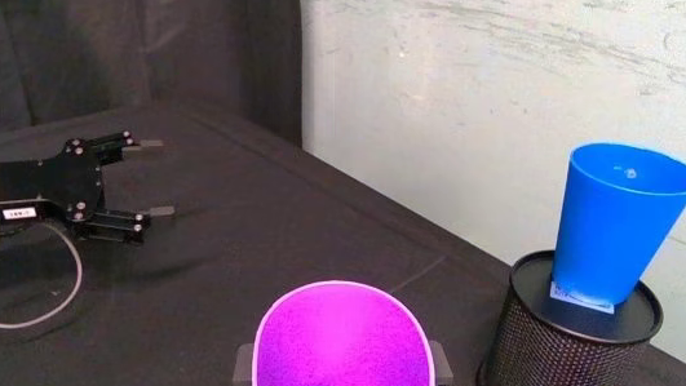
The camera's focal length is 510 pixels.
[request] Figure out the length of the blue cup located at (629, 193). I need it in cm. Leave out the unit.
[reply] 9.4
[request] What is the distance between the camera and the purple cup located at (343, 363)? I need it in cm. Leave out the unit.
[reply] 17.0
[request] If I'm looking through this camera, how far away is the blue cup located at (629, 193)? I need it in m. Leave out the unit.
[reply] 0.253
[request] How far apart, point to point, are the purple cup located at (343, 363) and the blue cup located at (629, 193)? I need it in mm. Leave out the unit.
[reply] 181
